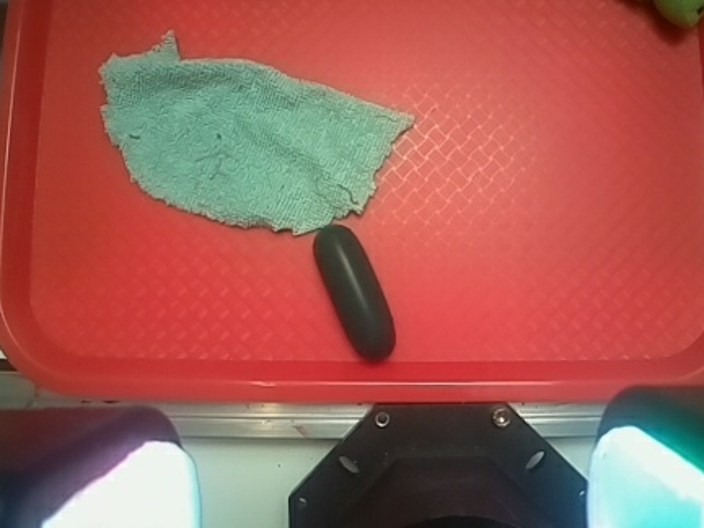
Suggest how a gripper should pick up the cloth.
Pinch a raised fold and lift.

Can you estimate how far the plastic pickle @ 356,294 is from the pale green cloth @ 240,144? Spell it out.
ten centimetres

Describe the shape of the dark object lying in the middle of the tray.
Long and rounded, like a capsule.

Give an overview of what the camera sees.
A red tray with a woven-pattern surface holds a ragged pale green cloth and a smooth, dark green elongated object. Part of something green shows at the top right corner. Black machine parts and two brightly lit gripper fingers are visible along the bottom.

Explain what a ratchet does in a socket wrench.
It lets the handle swing back without turning the fastener the other way.

